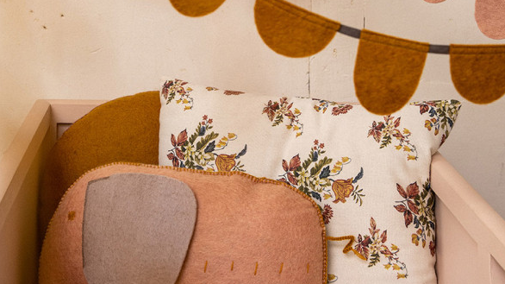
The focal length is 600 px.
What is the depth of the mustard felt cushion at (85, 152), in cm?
95.5
